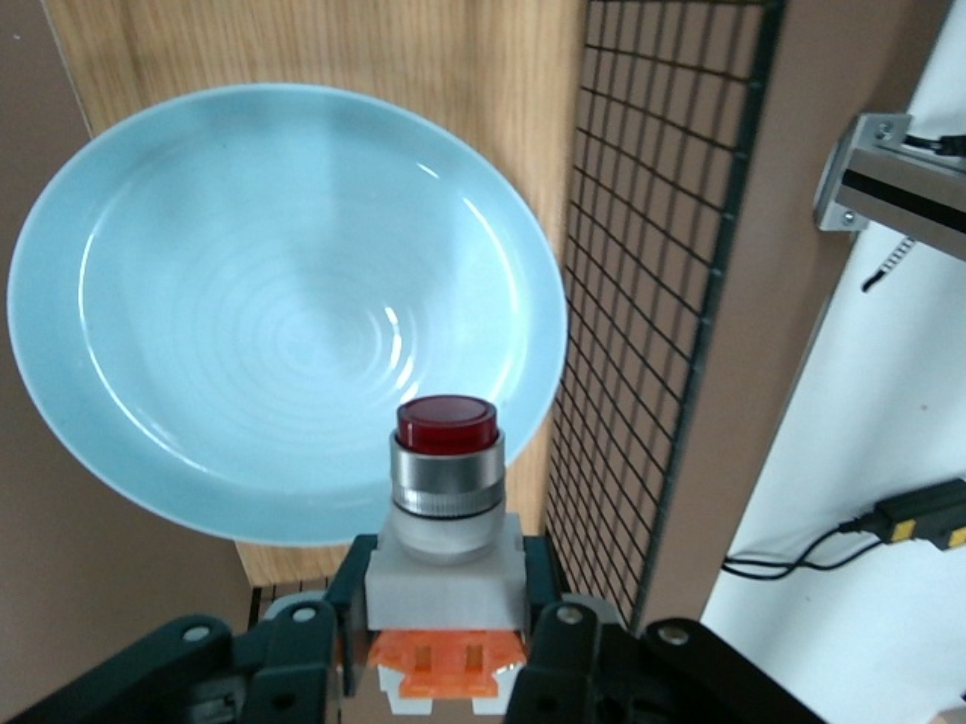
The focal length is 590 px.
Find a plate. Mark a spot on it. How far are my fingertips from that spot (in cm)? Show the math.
Where the fingertips would meet: pixel (451, 589), depth: about 16.4 cm
Plate: pixel (227, 302), depth: about 20.6 cm
Ahead = object depth - fingertip depth = 20.6 - 16.4 = 4.2 cm
Right of the fingertips: about -8.2 cm
Down from the fingertips: about -8.6 cm
Straight-line distance = sqrt(ahead^2 + right^2 + down^2) = sqrt(4.2^2 + (-8.2)^2 + (-8.6)^2) = 12.6 cm
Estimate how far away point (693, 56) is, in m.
0.142
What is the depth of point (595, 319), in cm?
21.3
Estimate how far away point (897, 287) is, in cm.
48.3
